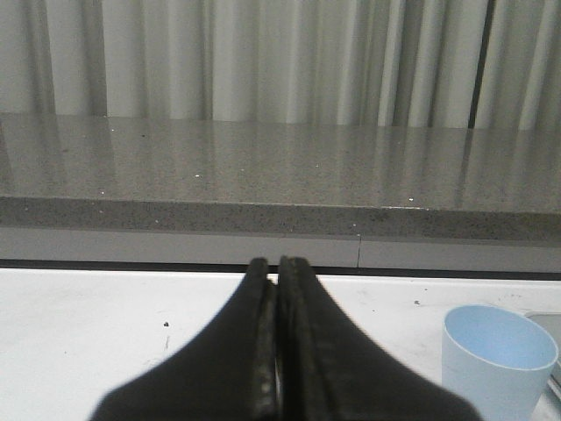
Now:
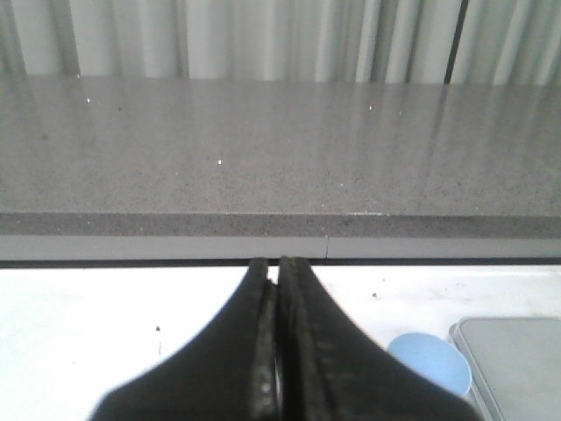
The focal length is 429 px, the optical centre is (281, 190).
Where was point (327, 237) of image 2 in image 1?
[359, 237]
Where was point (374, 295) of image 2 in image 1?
[416, 302]
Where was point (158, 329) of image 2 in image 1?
[166, 324]
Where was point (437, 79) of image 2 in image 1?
[461, 125]
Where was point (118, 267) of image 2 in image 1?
[127, 269]
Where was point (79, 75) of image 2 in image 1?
[106, 116]
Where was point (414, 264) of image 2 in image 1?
[458, 275]
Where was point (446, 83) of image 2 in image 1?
[470, 128]
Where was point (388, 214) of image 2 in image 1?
[428, 209]
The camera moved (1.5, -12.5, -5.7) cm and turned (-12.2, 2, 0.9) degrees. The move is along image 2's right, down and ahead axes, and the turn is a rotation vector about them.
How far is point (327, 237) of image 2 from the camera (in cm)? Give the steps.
Match in image 1: (359, 237)
Lens distortion: small
With the camera's turn undone = (359, 237) rotated by (12.2, -2, -0.9) degrees = (344, 144)
Disparity in y = 144 − 237 = -93 px
Pixels from centre = 144 − 190 = -46 px
Depth = (focal length × move down − pixels from centre × move ahead) ÷ disparity = (429 × (-12.5) − (-46) × (-5.7)) ÷ (-93) = (-5362.5 − 262.2) ÷ (-93) = -5624.7 ÷ (-93) = 60.5 cm
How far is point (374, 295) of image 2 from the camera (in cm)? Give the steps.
Match in image 1: (416, 302)
Lens distortion: small
With the camera's turn undone = (416, 302) rotated by (12.2, -2, -0.9) degrees = (397, 206)
Disparity in y = 206 − 295 = -89 px
Pixels from centre = 206 − 190 = 16 px
Depth = (focal length × move down − pixels from centre × move ahead) ÷ disparity = (429 × (-12.5) − 16 × (-5.7)) ÷ (-89) = (-5362.5 − (-91.2)) ÷ (-89) = -5271.3 ÷ (-89) = 59.2 cm
